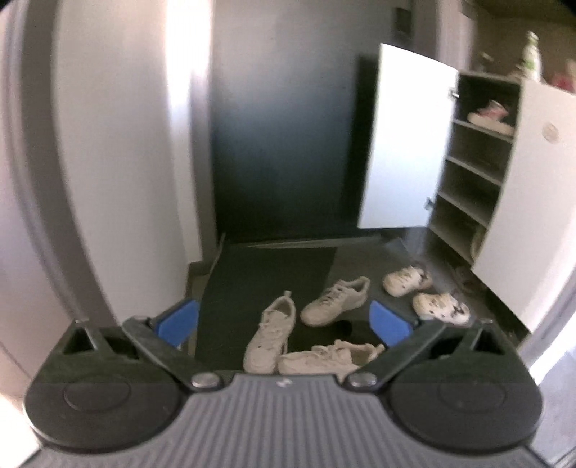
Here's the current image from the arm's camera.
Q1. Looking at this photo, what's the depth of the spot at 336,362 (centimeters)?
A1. 64.8 centimeters

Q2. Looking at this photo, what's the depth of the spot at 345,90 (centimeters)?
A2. 103.0 centimeters

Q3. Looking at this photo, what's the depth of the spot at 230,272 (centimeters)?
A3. 107.4 centimeters

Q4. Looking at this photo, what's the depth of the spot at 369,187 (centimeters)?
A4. 104.5 centimeters

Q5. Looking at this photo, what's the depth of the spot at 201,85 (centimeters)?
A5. 73.8 centimeters

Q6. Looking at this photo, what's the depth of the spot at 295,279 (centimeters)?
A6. 107.2 centimeters

